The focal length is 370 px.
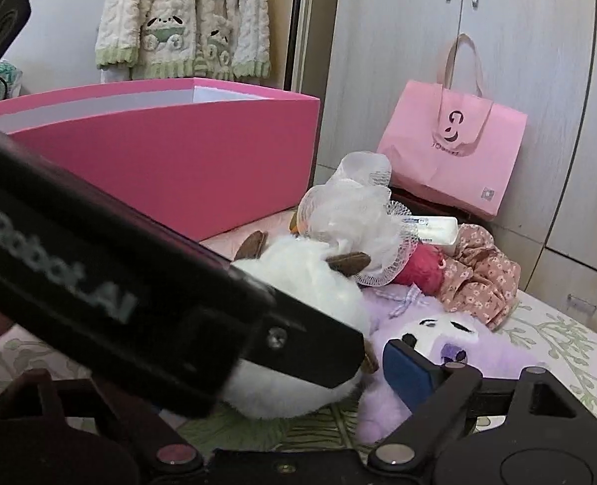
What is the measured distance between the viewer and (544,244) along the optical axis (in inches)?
32.09

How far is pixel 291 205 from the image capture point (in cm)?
37.2

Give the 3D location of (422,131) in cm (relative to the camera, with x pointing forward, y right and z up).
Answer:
(80.6, 28.9, 26.1)

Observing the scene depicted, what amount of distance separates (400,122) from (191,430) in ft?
2.74

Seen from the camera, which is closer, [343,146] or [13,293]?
[13,293]

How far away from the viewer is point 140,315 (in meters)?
0.06

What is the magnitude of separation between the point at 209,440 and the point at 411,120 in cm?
83.7

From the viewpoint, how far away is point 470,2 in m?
0.71

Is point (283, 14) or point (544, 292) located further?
point (283, 14)

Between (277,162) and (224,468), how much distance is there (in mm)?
295

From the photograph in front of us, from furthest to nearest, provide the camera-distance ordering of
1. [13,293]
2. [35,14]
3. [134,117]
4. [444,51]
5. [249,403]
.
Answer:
[35,14] → [444,51] → [134,117] → [249,403] → [13,293]

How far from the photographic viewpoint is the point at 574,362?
0.21 metres

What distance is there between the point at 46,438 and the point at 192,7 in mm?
1151

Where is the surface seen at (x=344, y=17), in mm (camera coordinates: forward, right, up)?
(908, 135, 640)

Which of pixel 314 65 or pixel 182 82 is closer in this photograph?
pixel 182 82

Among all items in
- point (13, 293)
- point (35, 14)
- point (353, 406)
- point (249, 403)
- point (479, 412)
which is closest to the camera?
point (13, 293)

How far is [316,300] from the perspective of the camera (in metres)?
0.14

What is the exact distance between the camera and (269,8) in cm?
109.2

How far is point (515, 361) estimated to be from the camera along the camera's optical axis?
0.523 feet

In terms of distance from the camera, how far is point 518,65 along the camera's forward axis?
27.91 inches

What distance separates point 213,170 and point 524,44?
2.800ft

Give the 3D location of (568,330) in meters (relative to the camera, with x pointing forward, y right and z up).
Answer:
(0.250, 0.234, -0.071)

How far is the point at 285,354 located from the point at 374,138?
0.99 metres
